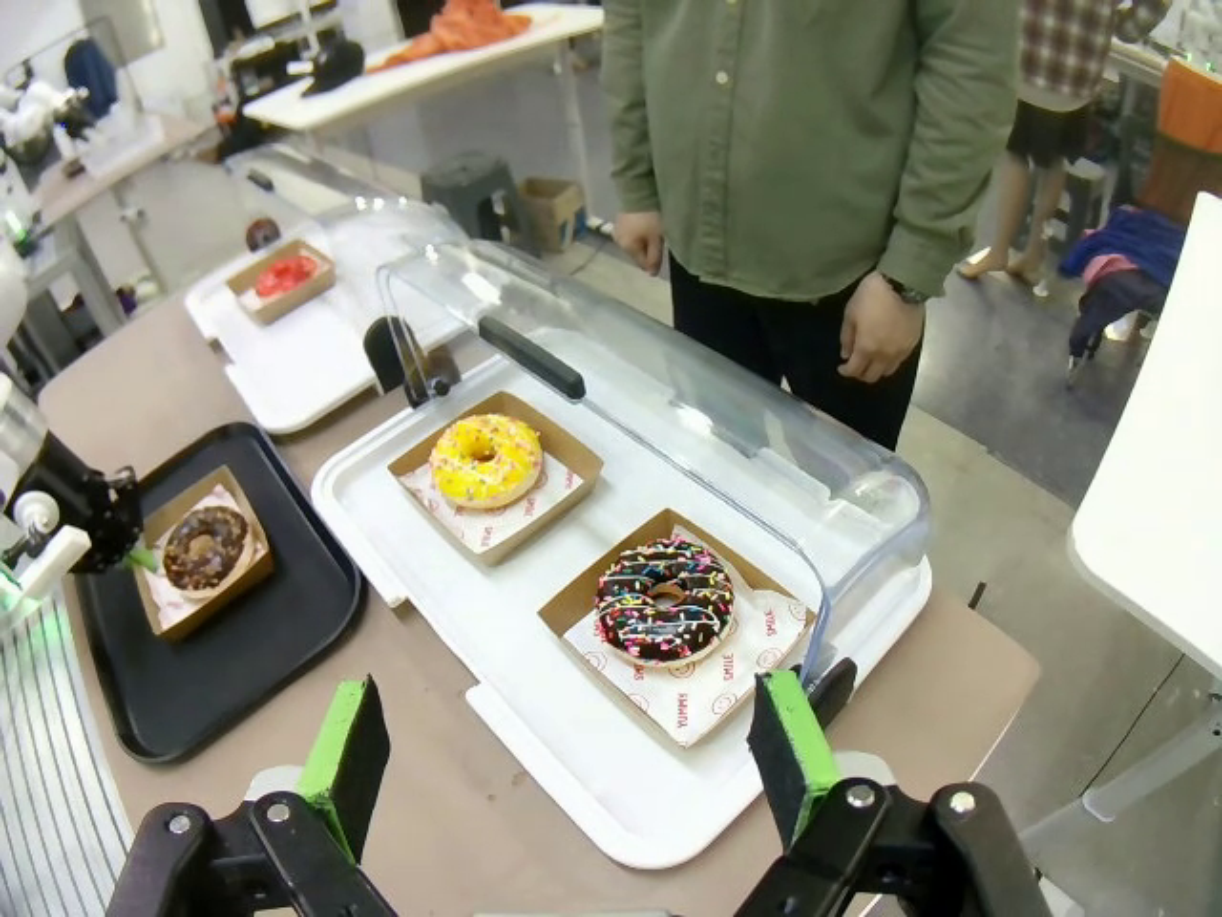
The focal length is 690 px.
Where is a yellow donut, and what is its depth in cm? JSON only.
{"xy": [485, 459], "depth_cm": 58.1}
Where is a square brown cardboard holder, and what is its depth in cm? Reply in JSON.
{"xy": [558, 440], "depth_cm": 59.0}
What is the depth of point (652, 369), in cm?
41.4
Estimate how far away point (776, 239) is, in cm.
68.3
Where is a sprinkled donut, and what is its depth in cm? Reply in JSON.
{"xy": [655, 635], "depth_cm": 43.9}
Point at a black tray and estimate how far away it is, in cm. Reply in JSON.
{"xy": [176, 696], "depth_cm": 47.6}
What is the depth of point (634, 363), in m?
0.419
